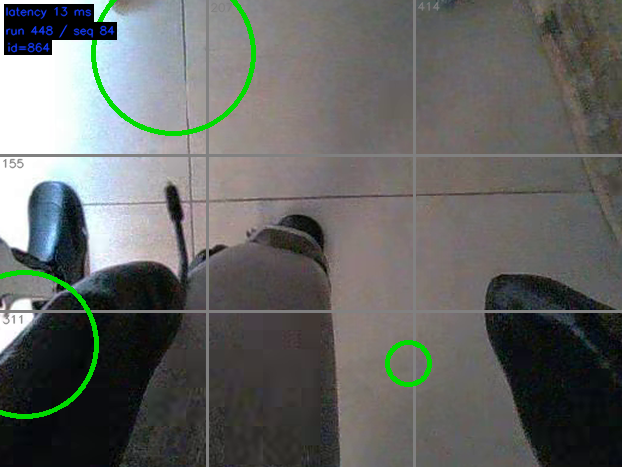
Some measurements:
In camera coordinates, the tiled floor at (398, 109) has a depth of 57.6 centimeters.
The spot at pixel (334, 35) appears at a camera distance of 56.8 centimeters.
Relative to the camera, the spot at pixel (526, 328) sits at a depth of 8.6 centimeters.
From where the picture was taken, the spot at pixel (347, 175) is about 58.1 centimeters away.
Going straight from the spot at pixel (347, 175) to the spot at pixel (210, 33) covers 23.2 centimeters.
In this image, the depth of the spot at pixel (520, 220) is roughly 58.8 centimeters.
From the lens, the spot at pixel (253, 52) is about 57.3 centimeters away.
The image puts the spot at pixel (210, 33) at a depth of 57.4 centimeters.
